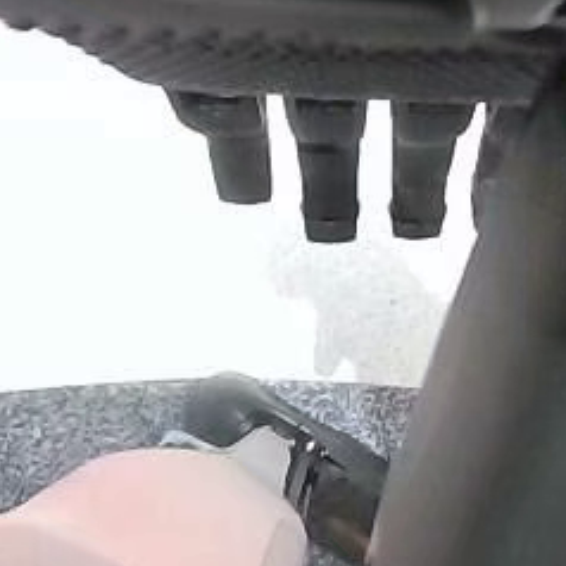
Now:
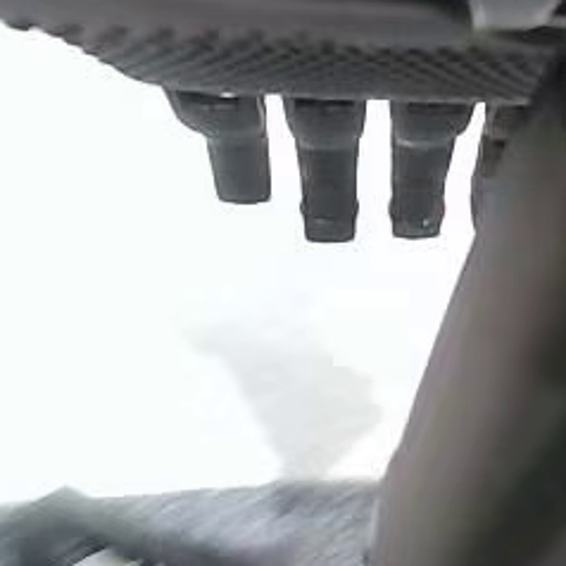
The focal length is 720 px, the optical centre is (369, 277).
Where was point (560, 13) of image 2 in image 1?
on the gripper
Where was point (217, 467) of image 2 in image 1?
[410, 360]
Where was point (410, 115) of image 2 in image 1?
on the gripper
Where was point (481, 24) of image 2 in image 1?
on the gripper
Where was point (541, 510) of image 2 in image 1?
on the gripper
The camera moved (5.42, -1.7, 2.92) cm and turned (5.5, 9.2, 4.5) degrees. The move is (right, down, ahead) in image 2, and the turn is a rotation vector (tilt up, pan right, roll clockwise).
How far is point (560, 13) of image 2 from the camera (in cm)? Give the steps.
In image 1: it moves with the camera, so can't triangulate
Depth by eye ≈ 6.0 cm
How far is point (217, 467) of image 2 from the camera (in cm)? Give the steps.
In image 1: (410, 360)
Lens distortion: small
Corrected for the turn = (410, 360) rotated by (-5.5, -9.2, -4.5) degrees = (303, 433)
Parallax in x = 303 − 217 = 86 px
Pixels from centre = 303 − 369 = -66 px
Depth = (focal length × move right − pixels from centre × move ahead) / parallax = (720 × 5.42 − (-66) × 2.92) / 86 = (3902.4 − (-192.72)) / 86 = 4095.12 / 86 = 47.6 cm
